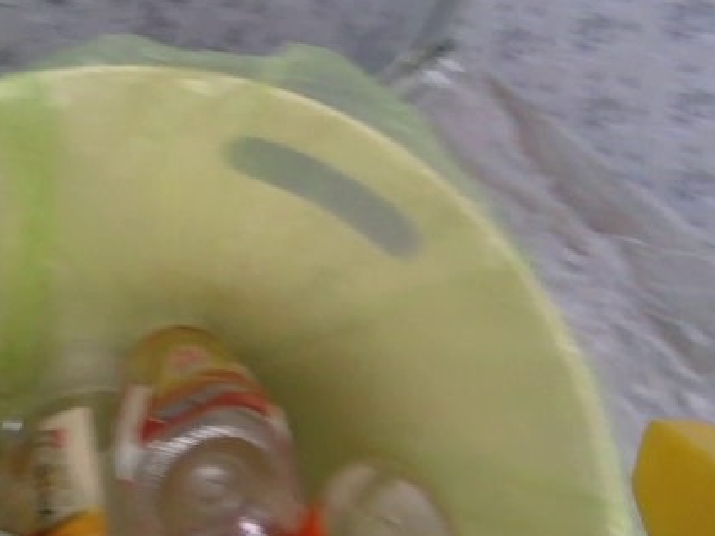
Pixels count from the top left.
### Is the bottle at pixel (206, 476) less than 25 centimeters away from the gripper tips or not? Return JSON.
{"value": true}

